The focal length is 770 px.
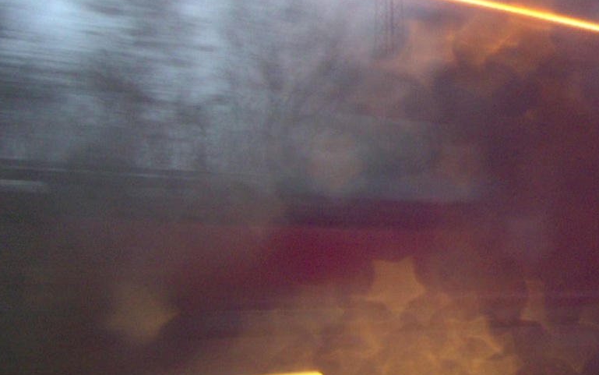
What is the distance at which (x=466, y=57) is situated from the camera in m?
5.04

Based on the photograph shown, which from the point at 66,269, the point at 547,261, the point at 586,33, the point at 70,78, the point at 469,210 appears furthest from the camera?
the point at 70,78

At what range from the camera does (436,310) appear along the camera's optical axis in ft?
12.9

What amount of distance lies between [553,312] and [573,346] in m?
0.21

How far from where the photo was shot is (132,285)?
40.2ft

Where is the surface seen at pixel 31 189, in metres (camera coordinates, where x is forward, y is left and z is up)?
(10.95, 3.44, -0.06)

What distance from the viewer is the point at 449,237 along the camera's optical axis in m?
3.95

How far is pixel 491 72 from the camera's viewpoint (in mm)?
4051

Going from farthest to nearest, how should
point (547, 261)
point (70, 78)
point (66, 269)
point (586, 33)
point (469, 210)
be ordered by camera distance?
point (70, 78)
point (66, 269)
point (469, 210)
point (586, 33)
point (547, 261)

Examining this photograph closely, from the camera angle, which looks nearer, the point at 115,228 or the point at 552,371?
the point at 552,371

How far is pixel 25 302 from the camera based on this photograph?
1118 cm

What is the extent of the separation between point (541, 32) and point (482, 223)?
102 cm

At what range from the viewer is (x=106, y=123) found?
39.7 ft

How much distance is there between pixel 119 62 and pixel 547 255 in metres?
9.65

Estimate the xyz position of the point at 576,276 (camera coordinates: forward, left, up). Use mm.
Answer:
(3448, -1305, -398)

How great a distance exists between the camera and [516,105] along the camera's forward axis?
530cm

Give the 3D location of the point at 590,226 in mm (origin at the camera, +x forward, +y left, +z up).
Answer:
(3423, -1355, -168)

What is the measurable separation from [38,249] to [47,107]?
2025 millimetres

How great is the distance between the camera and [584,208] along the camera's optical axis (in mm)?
3412

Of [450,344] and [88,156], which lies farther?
[88,156]

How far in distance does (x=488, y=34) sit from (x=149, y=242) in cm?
798

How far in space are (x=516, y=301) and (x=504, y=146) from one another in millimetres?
2532

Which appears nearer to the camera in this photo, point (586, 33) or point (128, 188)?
point (586, 33)
